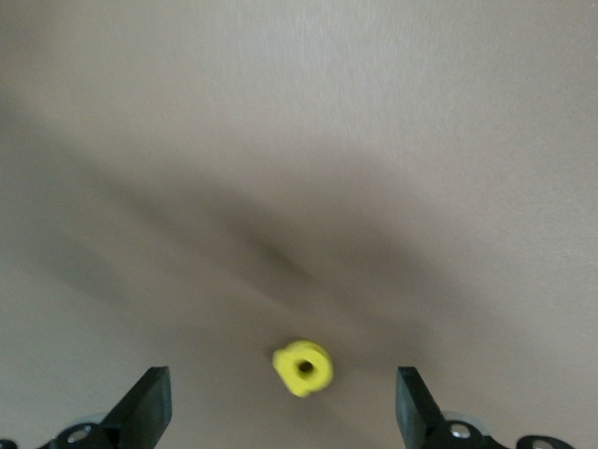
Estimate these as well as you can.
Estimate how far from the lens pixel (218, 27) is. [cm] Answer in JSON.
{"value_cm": 16.5}
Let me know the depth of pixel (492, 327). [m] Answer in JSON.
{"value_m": 0.189}
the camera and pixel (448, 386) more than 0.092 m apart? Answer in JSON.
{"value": true}
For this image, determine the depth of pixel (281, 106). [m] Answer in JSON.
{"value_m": 0.171}
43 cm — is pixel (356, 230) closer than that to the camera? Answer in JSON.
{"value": true}
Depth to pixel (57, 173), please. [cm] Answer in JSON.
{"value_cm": 18.5}
